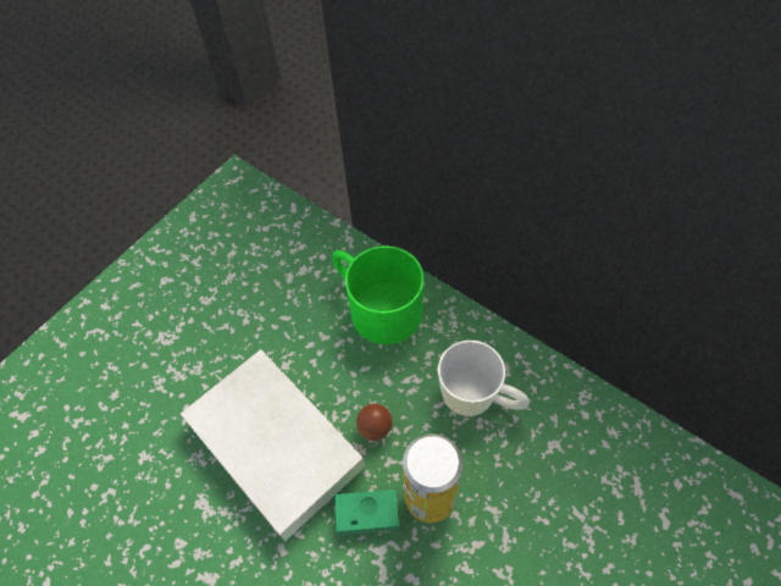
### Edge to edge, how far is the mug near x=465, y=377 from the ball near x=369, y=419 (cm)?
Around 6 centimeters.

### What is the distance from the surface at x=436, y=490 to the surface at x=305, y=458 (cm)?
Around 17 centimeters.

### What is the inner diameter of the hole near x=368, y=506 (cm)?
Around 2 centimeters.

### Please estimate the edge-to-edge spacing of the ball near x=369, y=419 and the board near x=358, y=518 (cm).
Around 5 centimeters.

